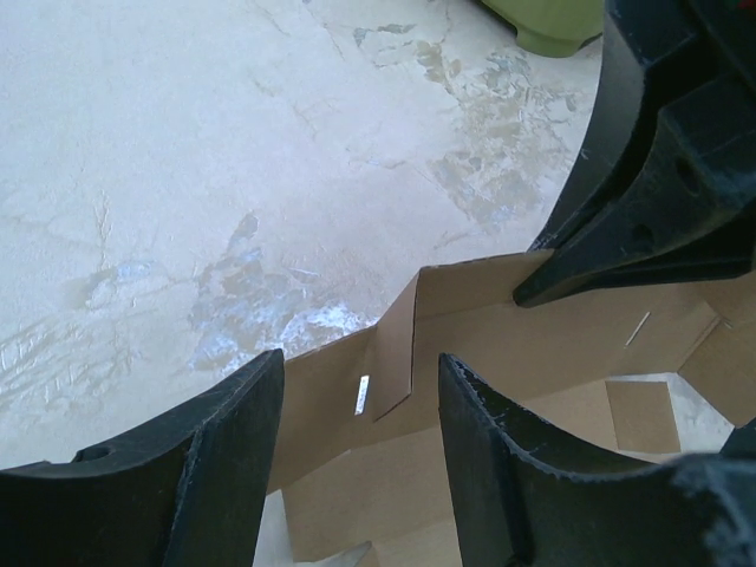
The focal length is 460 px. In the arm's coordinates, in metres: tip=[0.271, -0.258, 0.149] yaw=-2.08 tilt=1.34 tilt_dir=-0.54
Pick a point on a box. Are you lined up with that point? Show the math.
Box: at (358, 467)
Where the gripper would land if lowered straight down: (343, 414)
Offset right in the image ~ 0.012 m
Offset up in the image ~ -0.015 m
Image right, in the arm's axes = (cos(yaw), sin(yaw)) = (cos(-2.08), sin(-2.08)) = (-0.487, -0.873)
Image up, in the arm's axes = (-sin(yaw), cos(yaw)) = (0.873, -0.487)
Move = offset right * image right + offset up * image up = 0.012 * (-0.487, -0.873) + (-0.015) * (0.873, -0.487) = (-0.019, -0.003) m
Target = tip + move = (0.271, -0.258) + (-0.019, -0.003) = (0.252, -0.261) m
Distance to move = sqrt((-0.019)**2 + (-0.003)**2) = 0.019 m
Lined up (within 0.02 m)? 0.019 < 0.02, so yes
